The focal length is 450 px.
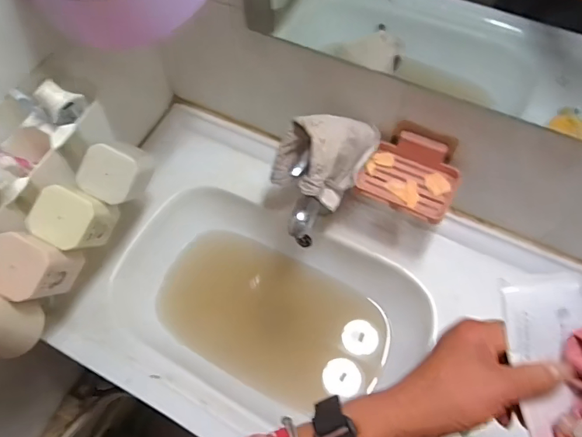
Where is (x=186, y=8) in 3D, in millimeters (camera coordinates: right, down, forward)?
(-118, -234, 505)

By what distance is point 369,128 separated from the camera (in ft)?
2.01

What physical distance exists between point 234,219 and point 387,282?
27.0cm

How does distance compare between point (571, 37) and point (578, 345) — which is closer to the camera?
point (578, 345)

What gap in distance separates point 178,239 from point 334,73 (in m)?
0.36

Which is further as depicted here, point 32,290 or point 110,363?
point 110,363

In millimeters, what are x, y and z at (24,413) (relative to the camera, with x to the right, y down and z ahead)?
(-483, 353, 773)

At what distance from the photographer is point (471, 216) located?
2.323ft

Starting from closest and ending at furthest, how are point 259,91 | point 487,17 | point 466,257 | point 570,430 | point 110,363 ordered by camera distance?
1. point 570,430
2. point 110,363
3. point 466,257
4. point 259,91
5. point 487,17

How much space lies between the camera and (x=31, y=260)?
46.9 cm

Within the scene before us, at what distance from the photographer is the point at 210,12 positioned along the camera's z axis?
60.4 cm

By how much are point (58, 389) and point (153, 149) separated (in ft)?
1.66

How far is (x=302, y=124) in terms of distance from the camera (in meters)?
0.57

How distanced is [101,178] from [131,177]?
1.41 inches

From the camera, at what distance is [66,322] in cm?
63.9

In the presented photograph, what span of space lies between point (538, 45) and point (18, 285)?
936mm

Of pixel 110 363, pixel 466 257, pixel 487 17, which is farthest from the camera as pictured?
pixel 487 17

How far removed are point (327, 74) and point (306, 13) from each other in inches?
14.56

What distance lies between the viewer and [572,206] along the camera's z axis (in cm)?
63.2

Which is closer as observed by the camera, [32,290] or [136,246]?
[32,290]

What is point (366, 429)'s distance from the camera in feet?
0.97

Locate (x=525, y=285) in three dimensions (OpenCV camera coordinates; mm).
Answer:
(344, 99, 674)

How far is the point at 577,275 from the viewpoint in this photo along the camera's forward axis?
645 millimetres
